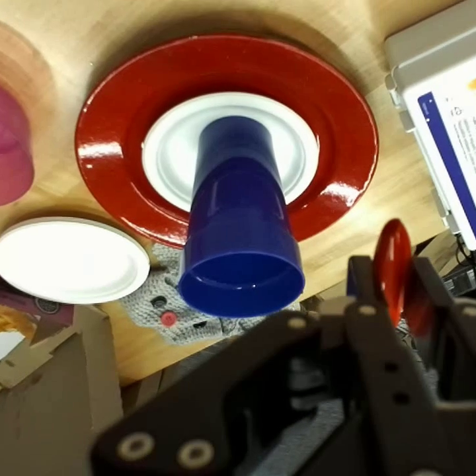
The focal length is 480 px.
the tall blue plastic tumbler @ column 242, row 279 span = 6.2 inches
width across the tall blue plastic tumbler @ column 242, row 279 = 2.9 inches
camera proximity the small white plate @ column 65, row 258 vs the tall blue plastic tumbler @ column 242, row 279 = The tall blue plastic tumbler
